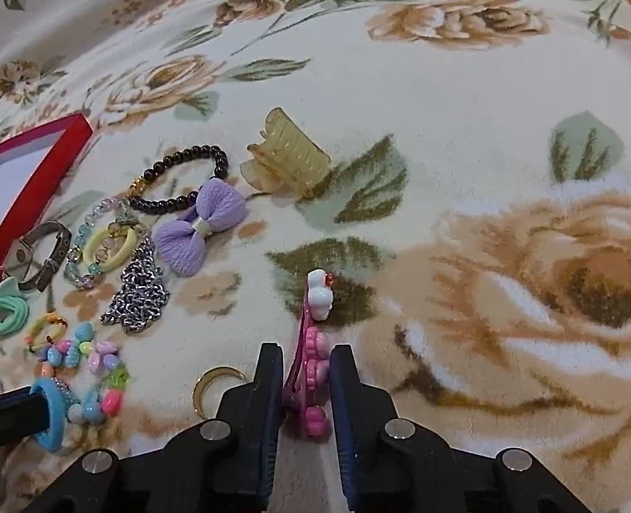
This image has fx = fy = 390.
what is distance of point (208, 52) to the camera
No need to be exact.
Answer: About 33 centimeters from the camera.
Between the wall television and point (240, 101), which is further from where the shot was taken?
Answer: This photo doesn't show any wall television.
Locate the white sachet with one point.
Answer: There isn't a white sachet in this view.
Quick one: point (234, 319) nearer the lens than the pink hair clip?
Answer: Nope
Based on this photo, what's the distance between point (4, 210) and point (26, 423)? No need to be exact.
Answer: 29 centimeters or so.
